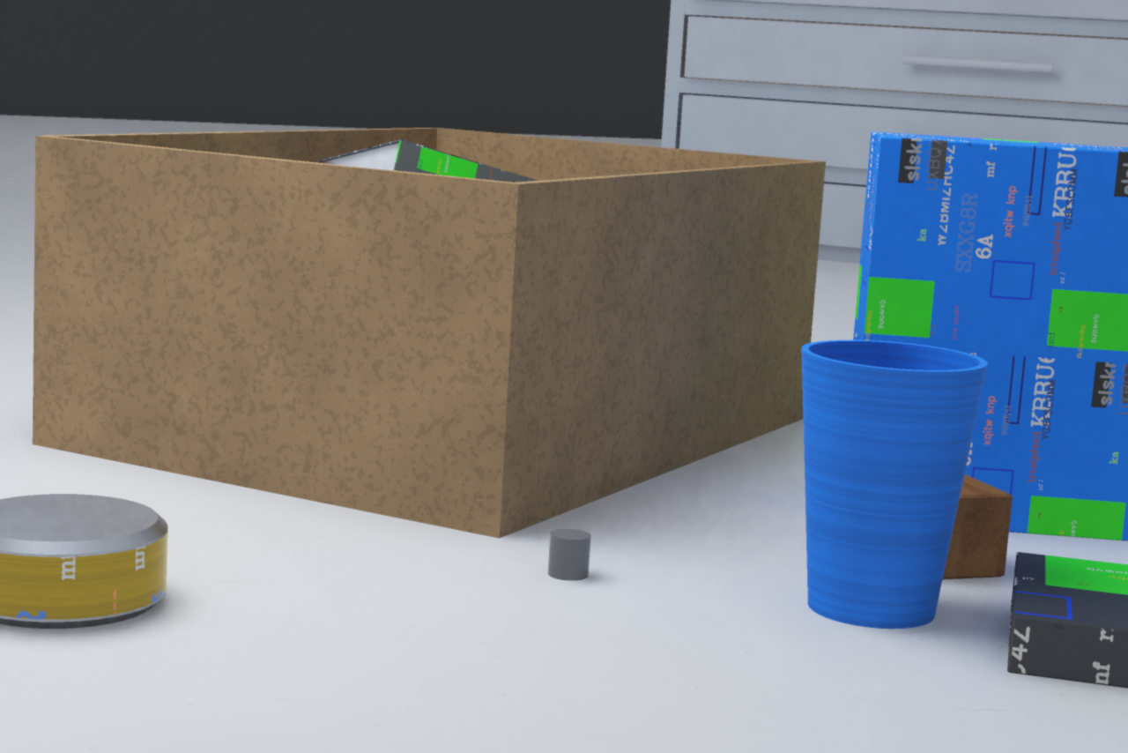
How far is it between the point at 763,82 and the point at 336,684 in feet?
5.413

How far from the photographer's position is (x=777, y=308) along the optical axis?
3.907 ft

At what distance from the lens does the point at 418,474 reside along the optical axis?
36.62 inches

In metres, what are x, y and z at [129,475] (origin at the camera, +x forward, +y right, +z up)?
(0.993, -0.227, -0.052)

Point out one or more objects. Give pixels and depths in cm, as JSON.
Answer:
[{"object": "can", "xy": [79, 560], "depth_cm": 73.3}, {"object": "cup", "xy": [883, 474], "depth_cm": 78.6}]

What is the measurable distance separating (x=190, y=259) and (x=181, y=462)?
0.354 feet

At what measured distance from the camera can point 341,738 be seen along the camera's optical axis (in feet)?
2.110

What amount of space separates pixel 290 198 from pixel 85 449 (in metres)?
0.198

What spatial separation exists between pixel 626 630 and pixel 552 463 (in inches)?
7.22

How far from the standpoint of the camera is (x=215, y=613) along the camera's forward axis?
771mm

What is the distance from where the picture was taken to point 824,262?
2228 millimetres

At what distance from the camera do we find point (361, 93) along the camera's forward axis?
15.151 feet

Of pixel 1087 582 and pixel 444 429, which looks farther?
pixel 444 429

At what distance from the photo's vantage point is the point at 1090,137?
211.6 centimetres

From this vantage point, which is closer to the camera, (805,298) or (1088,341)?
(1088,341)

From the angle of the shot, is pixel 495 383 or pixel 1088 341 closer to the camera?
pixel 495 383

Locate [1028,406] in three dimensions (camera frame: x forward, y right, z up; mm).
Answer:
(972, 238, -16)

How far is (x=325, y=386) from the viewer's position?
3.117ft
